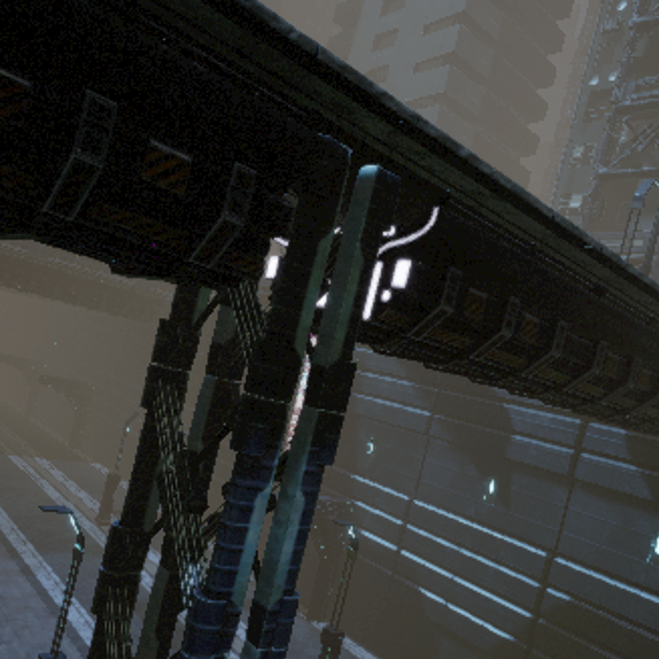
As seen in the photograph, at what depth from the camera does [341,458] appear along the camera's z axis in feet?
86.8

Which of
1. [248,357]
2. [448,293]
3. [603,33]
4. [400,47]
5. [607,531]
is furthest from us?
[400,47]

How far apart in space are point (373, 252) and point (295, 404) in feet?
73.2

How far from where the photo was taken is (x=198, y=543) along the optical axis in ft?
25.7

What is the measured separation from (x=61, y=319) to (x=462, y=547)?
46688 millimetres

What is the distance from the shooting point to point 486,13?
50515 mm

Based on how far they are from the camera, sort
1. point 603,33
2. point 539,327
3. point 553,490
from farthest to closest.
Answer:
point 603,33
point 553,490
point 539,327

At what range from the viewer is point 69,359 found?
54383 mm

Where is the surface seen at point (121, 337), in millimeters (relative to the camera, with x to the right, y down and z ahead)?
(-14320, 862, 46939)

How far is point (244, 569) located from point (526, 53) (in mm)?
55381

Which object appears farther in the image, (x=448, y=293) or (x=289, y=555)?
(x=448, y=293)

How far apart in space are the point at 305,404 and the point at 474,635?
15137mm

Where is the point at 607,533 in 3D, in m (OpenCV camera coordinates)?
(7.88, 5.77, 17.04)

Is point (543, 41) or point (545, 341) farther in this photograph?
point (543, 41)

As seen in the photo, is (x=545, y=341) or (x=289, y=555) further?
(x=545, y=341)

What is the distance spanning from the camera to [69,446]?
4818cm

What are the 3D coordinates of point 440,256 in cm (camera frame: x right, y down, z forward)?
(146, -90, 838)

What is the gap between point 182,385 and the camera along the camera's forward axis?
9485 millimetres

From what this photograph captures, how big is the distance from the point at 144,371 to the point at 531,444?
29994mm

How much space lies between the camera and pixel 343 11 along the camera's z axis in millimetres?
61764

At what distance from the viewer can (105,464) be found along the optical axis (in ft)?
147

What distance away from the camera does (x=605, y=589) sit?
16.5m

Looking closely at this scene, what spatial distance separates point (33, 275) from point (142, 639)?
32703 mm
